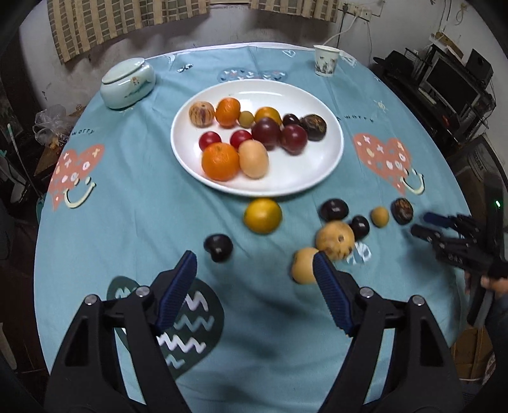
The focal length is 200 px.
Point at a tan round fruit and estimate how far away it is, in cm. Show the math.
Position in the image: (253, 154)
Edge pixels: (251, 139), (256, 179)
Size in pixels = √((256 - 251)² + (179 - 139)²) = 40 px
Physical size ≈ 4.8 cm
Distance from the camera = focal length × physical size / size in pixels = 200 × 4.8 / 40 = 24.0 cm
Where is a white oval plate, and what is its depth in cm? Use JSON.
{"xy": [290, 174], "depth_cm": 25.3}
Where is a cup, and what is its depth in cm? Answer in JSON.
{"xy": [327, 55], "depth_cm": 36.2}
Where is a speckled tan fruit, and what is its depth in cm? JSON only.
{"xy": [336, 237], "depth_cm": 19.3}
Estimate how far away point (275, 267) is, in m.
0.20
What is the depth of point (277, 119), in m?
0.27
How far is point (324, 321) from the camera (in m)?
0.17
